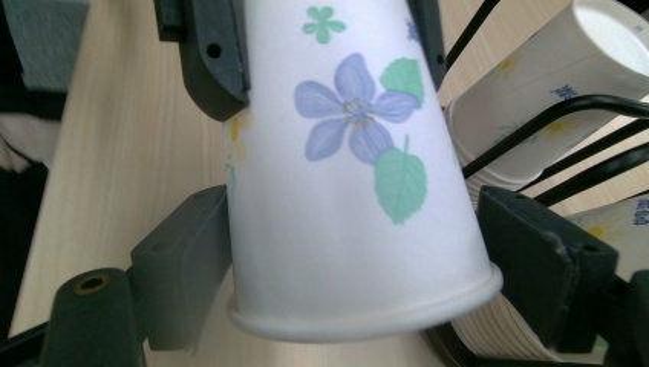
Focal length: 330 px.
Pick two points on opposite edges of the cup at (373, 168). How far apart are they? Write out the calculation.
Physical size ≈ 5.3 cm
Edges: (228, 172), (457, 167)
Size in the image = √((457 - 228)² + (172 - 167)²) = 229 px
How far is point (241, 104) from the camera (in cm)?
7.1
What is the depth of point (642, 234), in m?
0.114
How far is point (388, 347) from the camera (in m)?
0.192
